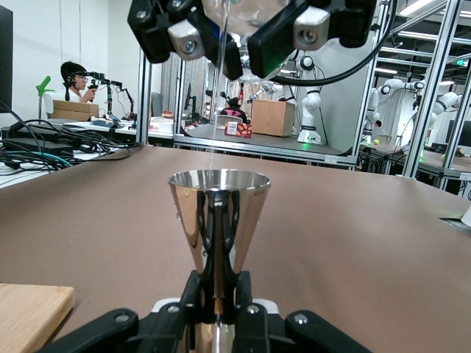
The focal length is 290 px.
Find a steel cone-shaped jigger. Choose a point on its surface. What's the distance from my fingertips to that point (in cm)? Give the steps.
Where the fingertips would meet: pixel (220, 287), depth ≈ 16.4 cm
Steel cone-shaped jigger: pixel (218, 201), depth ≈ 10.9 cm
Ahead = object depth - fingertip depth = 10.9 - 16.4 = -5.5 cm
Right of the fingertips ≈ 0.3 cm
Down from the fingertips ≈ -5.4 cm
Total distance = sqrt(ahead^2 + right^2 + down^2) = sqrt((-5.5)^2 + 0.3^2 + (-5.4)^2) = 7.7 cm
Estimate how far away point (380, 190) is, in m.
0.928
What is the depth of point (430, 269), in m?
0.413
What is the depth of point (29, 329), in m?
0.203
